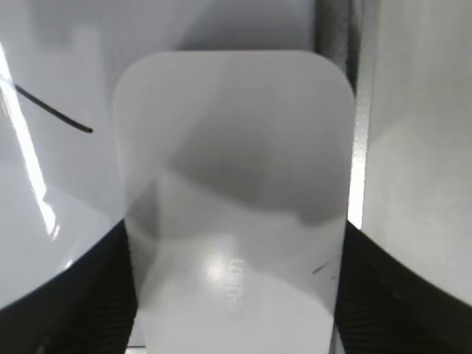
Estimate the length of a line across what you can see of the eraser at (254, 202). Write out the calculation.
Actual size ≈ 5.7 cm
Edge pixels: (129, 202), (346, 202)
Size in pixels = 346 − 129 = 217 px
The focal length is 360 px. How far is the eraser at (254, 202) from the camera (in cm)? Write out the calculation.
Depth = focal length × actual size / size in pixels = 360 × 5.7 / 217 = 9.5 cm
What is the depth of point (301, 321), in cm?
10.7
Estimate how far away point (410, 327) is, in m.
0.063
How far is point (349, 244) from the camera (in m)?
0.096
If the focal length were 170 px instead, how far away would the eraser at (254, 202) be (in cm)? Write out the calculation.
Depth = focal length × actual size / size in pixels = 170 × 5.7 / 217 = 4.5 cm
